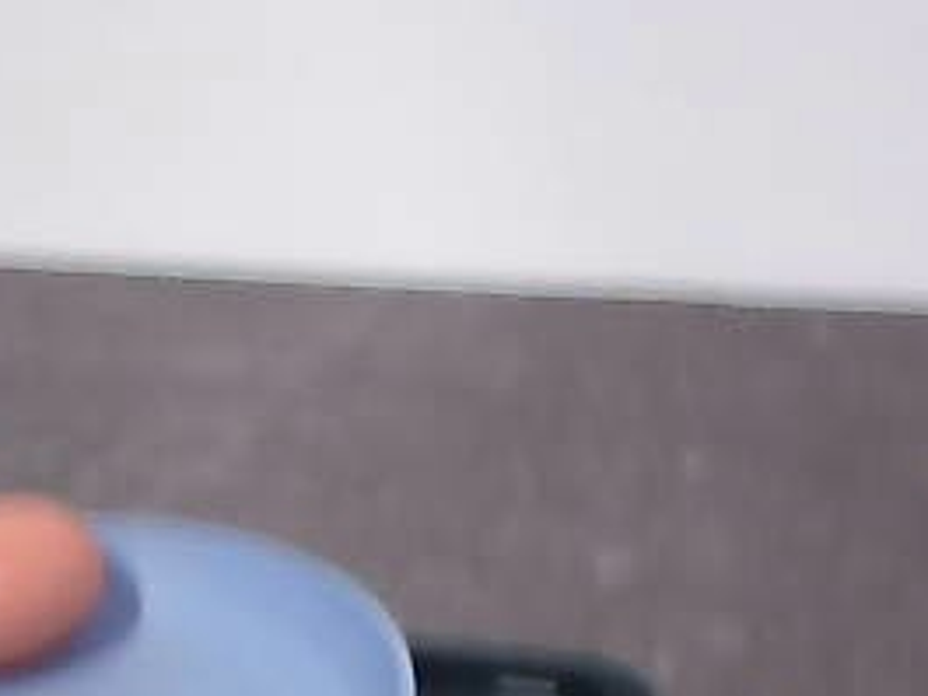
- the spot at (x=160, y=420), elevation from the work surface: 0.0 centimeters.
